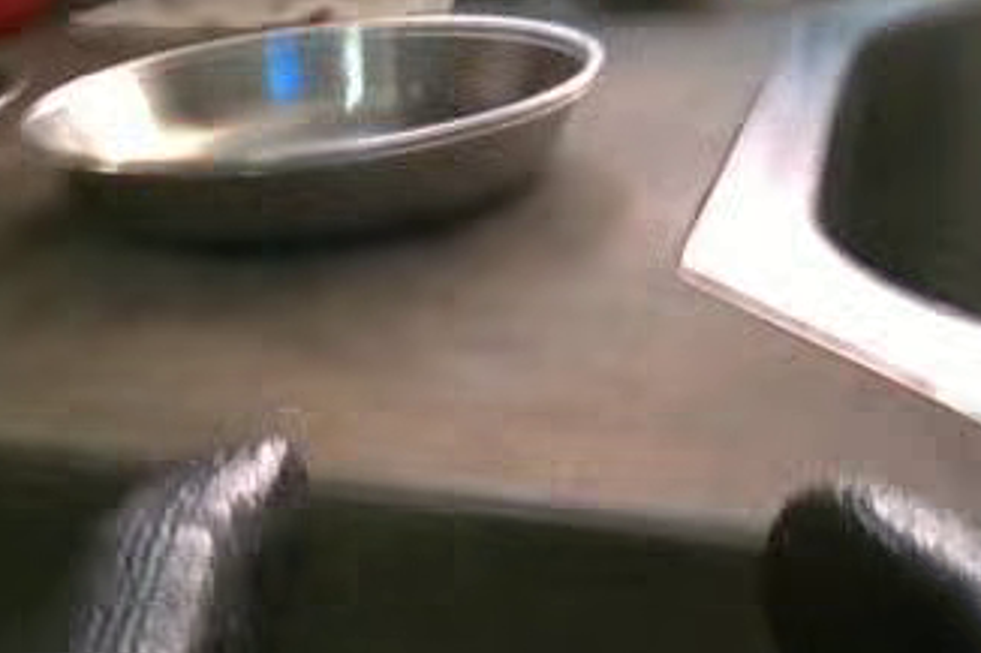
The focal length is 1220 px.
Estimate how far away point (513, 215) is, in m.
0.33
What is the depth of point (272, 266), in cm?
30.3
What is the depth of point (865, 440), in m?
0.21
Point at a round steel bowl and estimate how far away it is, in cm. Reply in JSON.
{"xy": [197, 136], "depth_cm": 39.9}
